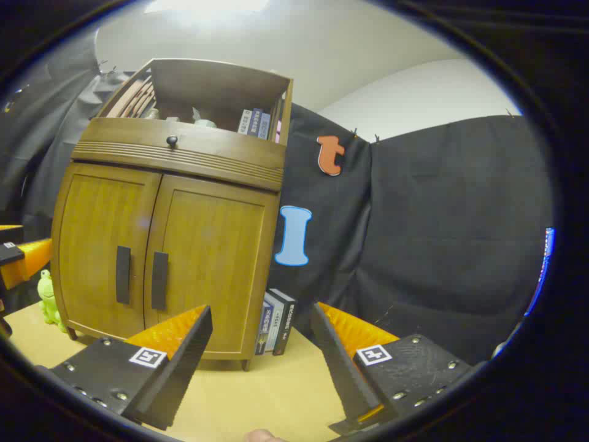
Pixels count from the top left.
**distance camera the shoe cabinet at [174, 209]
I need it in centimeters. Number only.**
35.5

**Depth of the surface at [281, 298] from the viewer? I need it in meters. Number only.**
0.619

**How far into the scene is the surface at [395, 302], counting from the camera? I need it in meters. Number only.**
0.833

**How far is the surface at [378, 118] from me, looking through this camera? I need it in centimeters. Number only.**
146.9

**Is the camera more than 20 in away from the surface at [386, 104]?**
yes

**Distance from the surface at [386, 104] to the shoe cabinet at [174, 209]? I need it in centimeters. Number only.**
201.1

